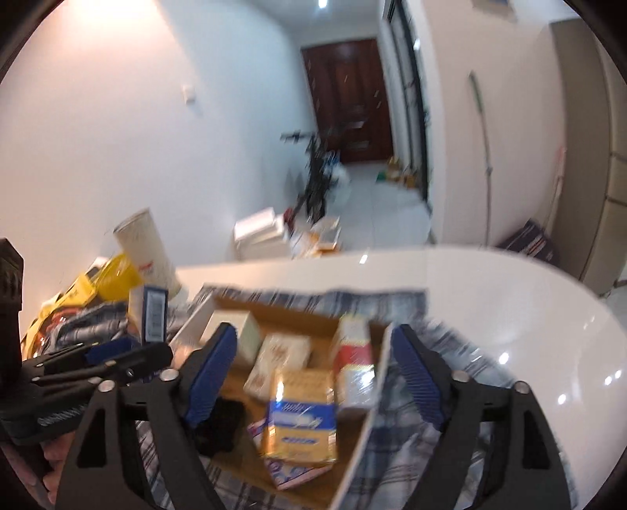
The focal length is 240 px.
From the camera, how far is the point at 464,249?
0.370 meters

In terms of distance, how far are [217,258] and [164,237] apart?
392mm

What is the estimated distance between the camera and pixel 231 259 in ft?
4.567

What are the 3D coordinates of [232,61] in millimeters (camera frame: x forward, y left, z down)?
(1219, 574, -1447)

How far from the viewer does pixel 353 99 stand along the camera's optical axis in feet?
10.194

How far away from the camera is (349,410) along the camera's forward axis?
0.511ft

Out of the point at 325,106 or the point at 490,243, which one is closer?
the point at 490,243

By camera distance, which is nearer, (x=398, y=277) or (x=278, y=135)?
(x=398, y=277)

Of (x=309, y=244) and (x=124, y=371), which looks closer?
(x=124, y=371)

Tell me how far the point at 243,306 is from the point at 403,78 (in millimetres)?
2884

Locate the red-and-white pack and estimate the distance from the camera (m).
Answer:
[354,352], 0.188 m

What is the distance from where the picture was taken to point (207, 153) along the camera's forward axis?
3.725 feet

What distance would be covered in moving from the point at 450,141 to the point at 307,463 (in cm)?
140.0

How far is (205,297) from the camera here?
1.275ft

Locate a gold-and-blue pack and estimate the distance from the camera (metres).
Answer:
(302, 416), 0.162 metres

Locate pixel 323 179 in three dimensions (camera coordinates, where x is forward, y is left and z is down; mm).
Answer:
(2363, -113, -848)

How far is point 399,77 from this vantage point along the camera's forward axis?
2091 mm

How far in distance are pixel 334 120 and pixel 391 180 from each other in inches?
59.55

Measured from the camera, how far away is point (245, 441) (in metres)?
0.175

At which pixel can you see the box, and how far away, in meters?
[274, 310], 0.278 meters

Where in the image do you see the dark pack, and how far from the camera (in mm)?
(155, 313), 139 mm
